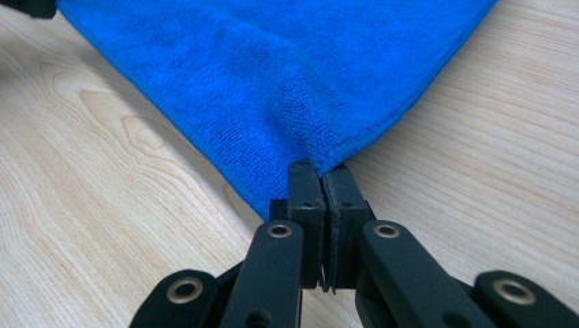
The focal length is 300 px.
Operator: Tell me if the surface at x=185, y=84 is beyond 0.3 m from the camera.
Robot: No
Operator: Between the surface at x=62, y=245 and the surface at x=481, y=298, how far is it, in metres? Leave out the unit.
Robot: 0.190
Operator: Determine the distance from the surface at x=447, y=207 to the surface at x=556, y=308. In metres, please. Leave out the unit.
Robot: 0.093
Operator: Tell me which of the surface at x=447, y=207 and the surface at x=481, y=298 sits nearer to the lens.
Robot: surface at x=481, y=298
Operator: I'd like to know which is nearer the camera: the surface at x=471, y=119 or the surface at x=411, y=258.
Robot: surface at x=411, y=258
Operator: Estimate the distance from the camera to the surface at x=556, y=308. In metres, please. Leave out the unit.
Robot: 0.050
